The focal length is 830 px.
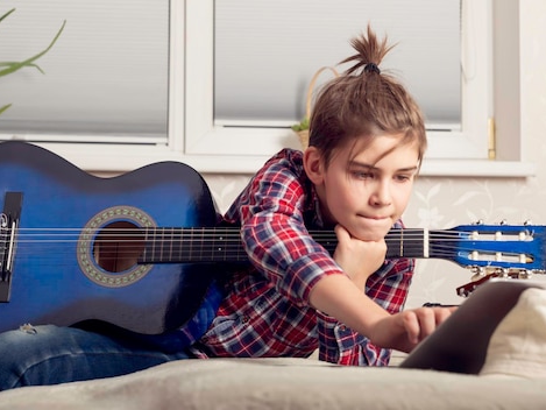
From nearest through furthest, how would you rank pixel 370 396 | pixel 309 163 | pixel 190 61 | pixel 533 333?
pixel 370 396 → pixel 533 333 → pixel 309 163 → pixel 190 61

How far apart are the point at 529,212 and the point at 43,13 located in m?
1.38

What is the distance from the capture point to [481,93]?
2317 mm

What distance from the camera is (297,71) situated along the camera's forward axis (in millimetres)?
2261

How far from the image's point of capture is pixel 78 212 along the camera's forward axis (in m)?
1.51

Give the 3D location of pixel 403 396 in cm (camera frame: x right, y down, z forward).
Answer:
(7, 10, 45)

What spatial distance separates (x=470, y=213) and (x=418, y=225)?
0.14 m

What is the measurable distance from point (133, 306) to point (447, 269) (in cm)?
99

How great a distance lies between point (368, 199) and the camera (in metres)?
1.27

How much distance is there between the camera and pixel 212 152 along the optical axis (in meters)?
2.20

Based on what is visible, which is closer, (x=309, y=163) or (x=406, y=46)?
(x=309, y=163)

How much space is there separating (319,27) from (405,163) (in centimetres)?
109

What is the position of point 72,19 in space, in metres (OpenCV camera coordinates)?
(-0.53, -0.50, 2.21)

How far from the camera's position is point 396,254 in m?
1.39

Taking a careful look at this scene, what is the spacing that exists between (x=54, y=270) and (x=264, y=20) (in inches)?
42.1

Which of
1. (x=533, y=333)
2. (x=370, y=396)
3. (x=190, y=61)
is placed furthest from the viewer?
(x=190, y=61)

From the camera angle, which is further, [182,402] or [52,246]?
[52,246]

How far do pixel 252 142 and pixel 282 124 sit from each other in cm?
10

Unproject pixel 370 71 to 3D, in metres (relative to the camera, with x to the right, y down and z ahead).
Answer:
(0.16, -0.22, 1.40)

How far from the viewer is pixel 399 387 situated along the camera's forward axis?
1.51 feet

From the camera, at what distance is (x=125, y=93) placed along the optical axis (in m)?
2.22

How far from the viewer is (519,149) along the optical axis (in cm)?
218

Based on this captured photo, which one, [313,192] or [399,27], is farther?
[399,27]
